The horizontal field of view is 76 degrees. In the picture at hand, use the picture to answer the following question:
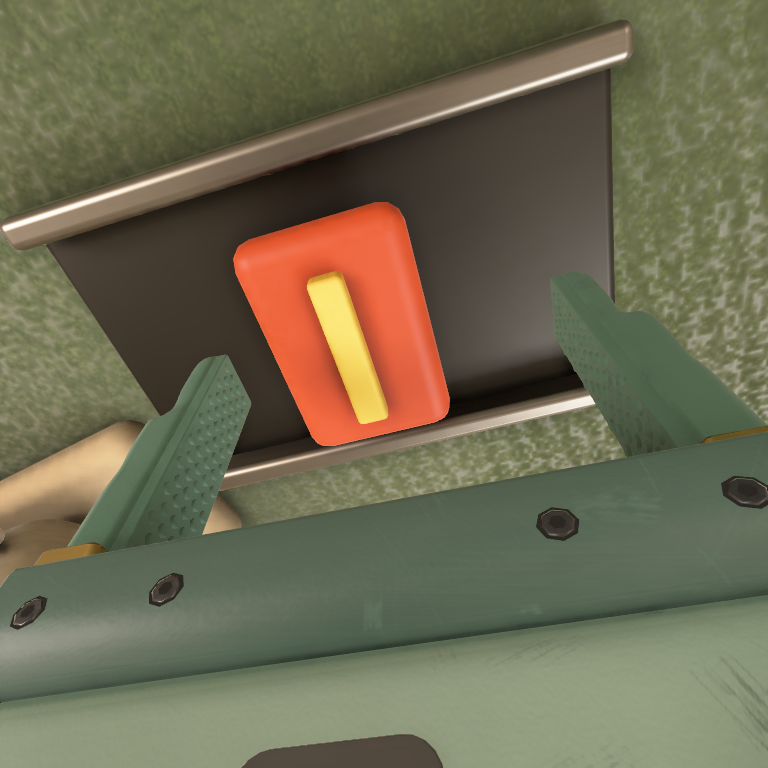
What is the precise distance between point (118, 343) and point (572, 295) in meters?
0.188

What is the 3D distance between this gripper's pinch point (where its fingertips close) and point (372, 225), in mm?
38

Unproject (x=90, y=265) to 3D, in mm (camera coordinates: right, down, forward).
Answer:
(-117, -47, 197)

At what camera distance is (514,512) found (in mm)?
61

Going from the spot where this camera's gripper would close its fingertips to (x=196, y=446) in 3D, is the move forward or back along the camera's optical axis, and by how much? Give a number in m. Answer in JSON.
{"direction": "back", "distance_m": 0.027}

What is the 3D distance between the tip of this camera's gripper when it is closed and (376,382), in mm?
30

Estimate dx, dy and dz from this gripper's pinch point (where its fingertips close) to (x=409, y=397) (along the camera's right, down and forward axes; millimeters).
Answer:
(8, 17, 38)

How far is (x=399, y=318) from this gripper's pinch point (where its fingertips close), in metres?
0.022

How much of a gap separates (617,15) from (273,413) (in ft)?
0.663

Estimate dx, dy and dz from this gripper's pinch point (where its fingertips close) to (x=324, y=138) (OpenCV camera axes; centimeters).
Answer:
(-2.1, -6.7, 0.7)

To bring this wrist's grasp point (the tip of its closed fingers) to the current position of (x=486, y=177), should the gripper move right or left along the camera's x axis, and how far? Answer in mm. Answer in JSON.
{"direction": "right", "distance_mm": 36}

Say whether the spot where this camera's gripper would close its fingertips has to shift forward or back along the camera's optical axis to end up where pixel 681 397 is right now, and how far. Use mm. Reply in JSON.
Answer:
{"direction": "back", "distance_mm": 66}

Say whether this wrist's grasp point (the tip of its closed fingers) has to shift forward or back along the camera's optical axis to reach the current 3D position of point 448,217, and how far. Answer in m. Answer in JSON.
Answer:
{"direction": "forward", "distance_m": 0.038}

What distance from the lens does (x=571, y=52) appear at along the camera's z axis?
0.148 metres

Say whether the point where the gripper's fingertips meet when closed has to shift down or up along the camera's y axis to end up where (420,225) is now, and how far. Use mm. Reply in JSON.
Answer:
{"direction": "up", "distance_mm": 50}

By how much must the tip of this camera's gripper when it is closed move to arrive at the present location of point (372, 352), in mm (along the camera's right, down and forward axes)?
(-6, 1, 26)

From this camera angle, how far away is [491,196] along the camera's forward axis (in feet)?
0.611

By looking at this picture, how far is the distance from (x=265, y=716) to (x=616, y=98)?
0.202 meters

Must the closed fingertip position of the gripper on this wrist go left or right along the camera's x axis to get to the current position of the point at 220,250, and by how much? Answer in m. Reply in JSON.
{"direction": "left", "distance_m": 0.066}

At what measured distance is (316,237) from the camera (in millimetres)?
157
